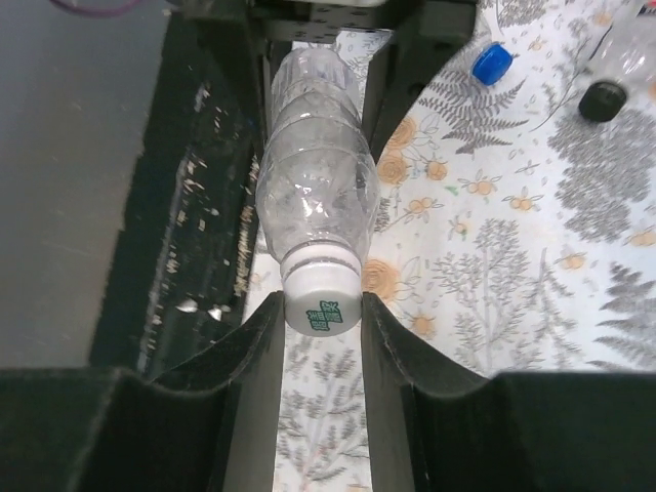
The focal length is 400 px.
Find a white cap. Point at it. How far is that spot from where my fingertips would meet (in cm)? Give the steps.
Where the fingertips would meet: pixel (324, 302), depth ~ 14.9 cm
White cap: pixel (320, 274), depth ~ 14.2 cm
Ahead = object depth - fingertip depth = 14.2 - 14.9 = -0.7 cm
Right of the fingertips ~ -0.1 cm
Down from the fingertips ~ -1.1 cm
Straight-line distance = sqrt(ahead**2 + right**2 + down**2) = sqrt((-0.7)**2 + (-0.1)**2 + (-1.1)**2) = 1.3 cm
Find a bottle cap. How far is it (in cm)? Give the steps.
Position in the image: (605, 97)
Edge pixels: (586, 91), (617, 112)
Apparent span = sqrt((617 - 586)**2 + (112 - 91)**2) = 37 px
True span ~ 3.0 cm
Depth = focal length * true span / apparent span = 400 * 3.0 / 37 = 32.4 cm
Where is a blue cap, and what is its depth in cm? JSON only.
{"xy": [493, 64], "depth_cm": 33.5}
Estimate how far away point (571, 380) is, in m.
0.034
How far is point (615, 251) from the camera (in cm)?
32.0
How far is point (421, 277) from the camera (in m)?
0.337
